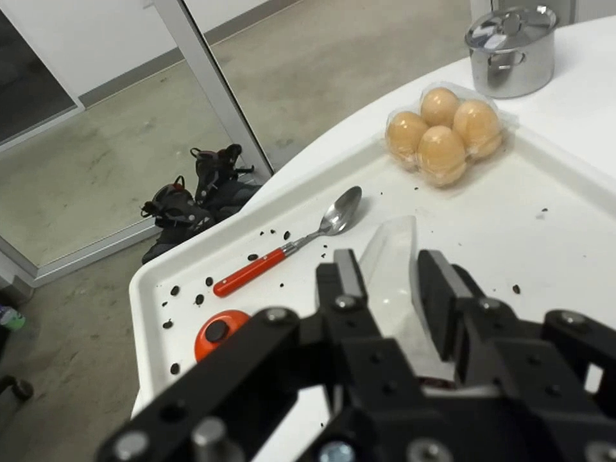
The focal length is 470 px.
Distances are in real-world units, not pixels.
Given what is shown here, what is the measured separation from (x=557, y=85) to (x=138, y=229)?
78.63 inches

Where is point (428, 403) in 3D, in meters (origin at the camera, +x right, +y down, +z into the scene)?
(0.022, 0.032, 0.087)

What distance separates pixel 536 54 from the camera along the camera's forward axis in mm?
527

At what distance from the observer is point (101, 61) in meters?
3.058

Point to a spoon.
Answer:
(255, 271)

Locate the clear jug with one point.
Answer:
(393, 298)

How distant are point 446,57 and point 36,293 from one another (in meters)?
2.312

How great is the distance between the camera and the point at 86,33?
292.7 cm

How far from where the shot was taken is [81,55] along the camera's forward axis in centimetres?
301.1

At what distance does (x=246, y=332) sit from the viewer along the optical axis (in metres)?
0.113

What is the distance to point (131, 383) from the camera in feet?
5.138

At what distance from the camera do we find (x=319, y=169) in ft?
1.810

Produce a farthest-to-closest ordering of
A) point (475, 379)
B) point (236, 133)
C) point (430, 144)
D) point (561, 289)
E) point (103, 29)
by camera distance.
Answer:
1. point (103, 29)
2. point (236, 133)
3. point (430, 144)
4. point (561, 289)
5. point (475, 379)

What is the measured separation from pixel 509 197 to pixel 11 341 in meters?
2.141

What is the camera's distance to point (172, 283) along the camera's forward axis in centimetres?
54.2

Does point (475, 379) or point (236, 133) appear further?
point (236, 133)

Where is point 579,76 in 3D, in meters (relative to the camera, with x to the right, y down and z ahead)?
(0.307, -0.175, 0.539)

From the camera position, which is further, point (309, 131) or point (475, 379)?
point (309, 131)

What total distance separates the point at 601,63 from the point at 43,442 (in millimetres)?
1770
